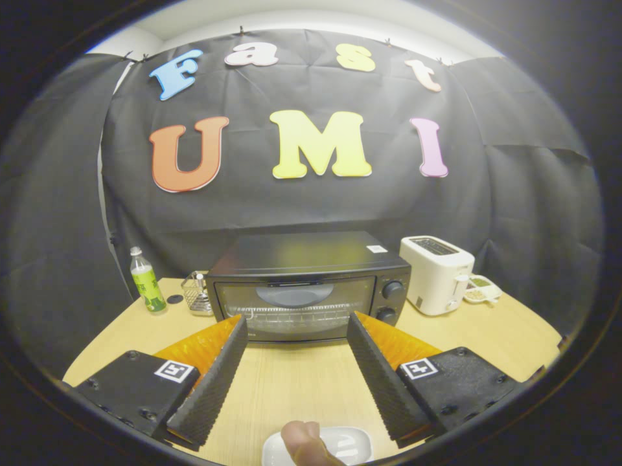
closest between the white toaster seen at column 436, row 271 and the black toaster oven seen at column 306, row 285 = black toaster oven
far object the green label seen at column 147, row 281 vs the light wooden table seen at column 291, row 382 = green label
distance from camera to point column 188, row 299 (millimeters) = 412
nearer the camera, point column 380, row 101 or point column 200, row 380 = point column 200, row 380
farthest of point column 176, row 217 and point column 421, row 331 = point column 176, row 217
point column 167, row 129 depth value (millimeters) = 567
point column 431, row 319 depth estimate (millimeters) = 387
